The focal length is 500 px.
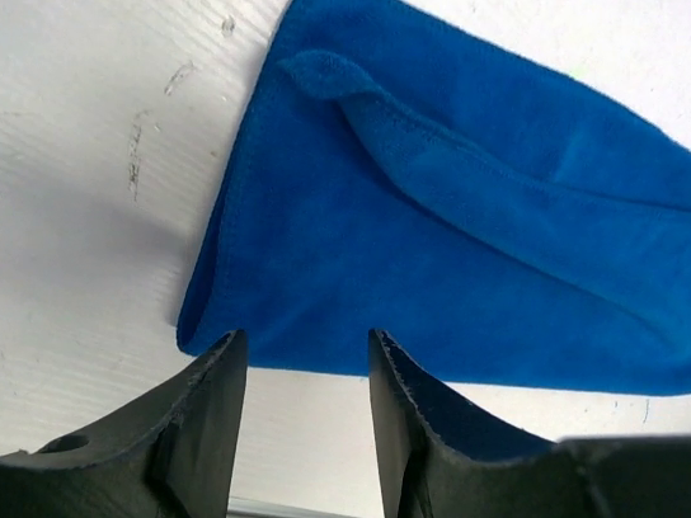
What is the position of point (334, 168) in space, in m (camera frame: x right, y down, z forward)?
(-0.004, -0.034, 0.185)

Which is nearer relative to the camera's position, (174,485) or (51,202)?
(174,485)

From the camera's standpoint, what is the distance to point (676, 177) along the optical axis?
0.267 metres

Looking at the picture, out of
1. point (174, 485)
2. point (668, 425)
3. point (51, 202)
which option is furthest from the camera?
point (668, 425)

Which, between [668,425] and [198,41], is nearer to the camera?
[198,41]

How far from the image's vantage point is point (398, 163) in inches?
7.51

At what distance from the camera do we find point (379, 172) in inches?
7.61

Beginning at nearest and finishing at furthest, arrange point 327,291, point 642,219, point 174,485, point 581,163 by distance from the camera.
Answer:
point 174,485
point 327,291
point 581,163
point 642,219

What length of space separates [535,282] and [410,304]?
7.5 centimetres

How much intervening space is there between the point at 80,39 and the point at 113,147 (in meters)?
0.031

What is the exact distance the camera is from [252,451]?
8.81 inches

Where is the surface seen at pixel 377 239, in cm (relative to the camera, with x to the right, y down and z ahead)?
(1.3, -0.8, 20.5)

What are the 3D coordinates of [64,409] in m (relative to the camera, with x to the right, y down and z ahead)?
(-0.102, 0.055, 0.177)

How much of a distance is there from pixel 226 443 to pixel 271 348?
0.094 meters

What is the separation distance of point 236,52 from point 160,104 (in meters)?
0.029

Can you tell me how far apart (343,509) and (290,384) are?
0.097m

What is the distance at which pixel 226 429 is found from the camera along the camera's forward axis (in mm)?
111

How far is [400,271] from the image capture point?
218 mm

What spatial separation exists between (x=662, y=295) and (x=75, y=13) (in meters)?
0.332

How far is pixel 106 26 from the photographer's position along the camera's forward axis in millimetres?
138

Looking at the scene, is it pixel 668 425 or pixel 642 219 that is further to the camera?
pixel 668 425

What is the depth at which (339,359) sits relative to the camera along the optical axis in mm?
224

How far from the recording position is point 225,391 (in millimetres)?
110
